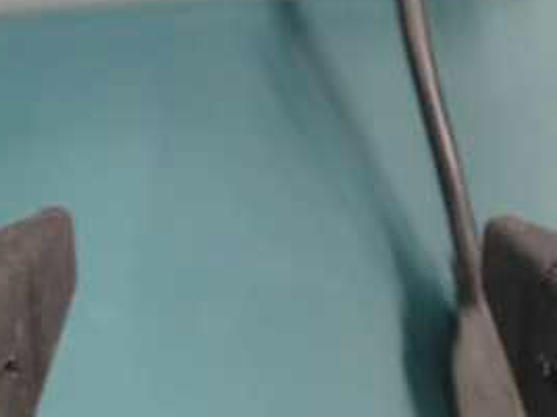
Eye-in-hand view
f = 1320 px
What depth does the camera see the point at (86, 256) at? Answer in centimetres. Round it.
Looks like 28 centimetres.
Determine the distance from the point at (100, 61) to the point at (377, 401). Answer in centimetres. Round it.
Close to 9 centimetres.
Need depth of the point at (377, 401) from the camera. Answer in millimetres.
It's about 279 millimetres away.
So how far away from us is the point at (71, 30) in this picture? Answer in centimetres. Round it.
It's about 28 centimetres away.
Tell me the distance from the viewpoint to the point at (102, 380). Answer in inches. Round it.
The depth is 11 inches.
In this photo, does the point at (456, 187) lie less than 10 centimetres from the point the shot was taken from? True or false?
false
